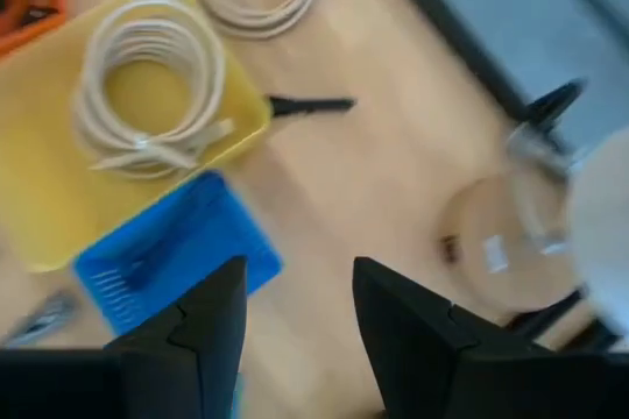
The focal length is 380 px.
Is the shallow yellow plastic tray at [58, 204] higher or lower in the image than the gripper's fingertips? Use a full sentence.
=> In the image, the shallow yellow plastic tray at [58, 204] appears higher than the gripper's fingertips.
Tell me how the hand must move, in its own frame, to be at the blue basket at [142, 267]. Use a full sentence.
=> Move 13.9 cm to the left, 13.7 cm down and 24.4 cm forward.
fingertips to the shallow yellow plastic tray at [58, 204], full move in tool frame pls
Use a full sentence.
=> The gripper should go 22.7 cm to the left, 7.8 cm down and 26.9 cm forward.
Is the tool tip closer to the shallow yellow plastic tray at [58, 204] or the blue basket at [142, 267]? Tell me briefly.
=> The answer is the blue basket.
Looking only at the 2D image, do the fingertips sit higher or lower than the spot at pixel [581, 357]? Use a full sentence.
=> In the 2D image, the fingertips appear higher than the spot at pixel [581, 357].
